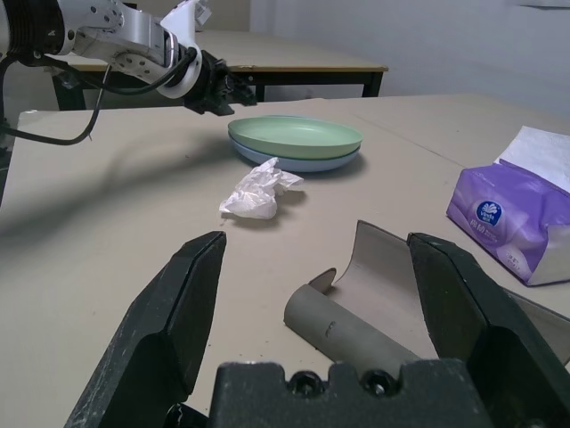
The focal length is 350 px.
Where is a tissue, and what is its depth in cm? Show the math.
Position in the image: (252, 200)
Opposite edges: (242, 179), (276, 208)
Size in pixels = √((276 - 242)² + (208 - 179)²) = 45 px
True size ≈ 4.4 cm
Depth = focal length · true size / size in pixels = 350 · 4.4 / 45 = 34.2 cm
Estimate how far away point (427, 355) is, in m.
0.23
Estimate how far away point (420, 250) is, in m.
0.11
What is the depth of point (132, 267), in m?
0.27
